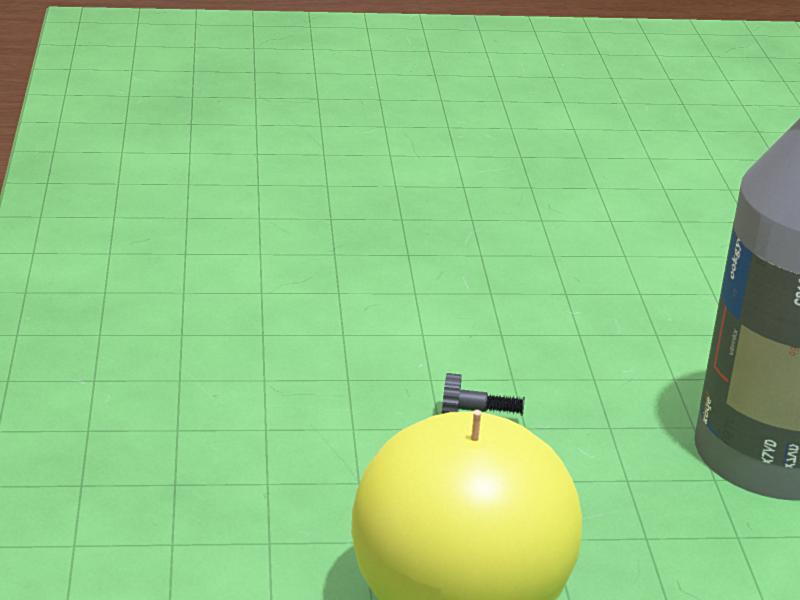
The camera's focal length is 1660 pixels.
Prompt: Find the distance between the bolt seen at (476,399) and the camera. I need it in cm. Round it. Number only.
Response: 63

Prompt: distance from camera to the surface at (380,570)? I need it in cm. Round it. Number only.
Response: 51

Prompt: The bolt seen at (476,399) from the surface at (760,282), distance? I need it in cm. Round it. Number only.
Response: 12

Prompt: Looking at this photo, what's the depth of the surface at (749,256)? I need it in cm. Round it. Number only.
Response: 58

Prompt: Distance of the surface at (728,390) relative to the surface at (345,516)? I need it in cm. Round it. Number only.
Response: 15

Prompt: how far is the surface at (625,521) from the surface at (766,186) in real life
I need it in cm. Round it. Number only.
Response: 13

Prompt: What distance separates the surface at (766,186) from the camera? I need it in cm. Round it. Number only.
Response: 57

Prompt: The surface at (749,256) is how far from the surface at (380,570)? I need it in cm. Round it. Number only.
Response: 17

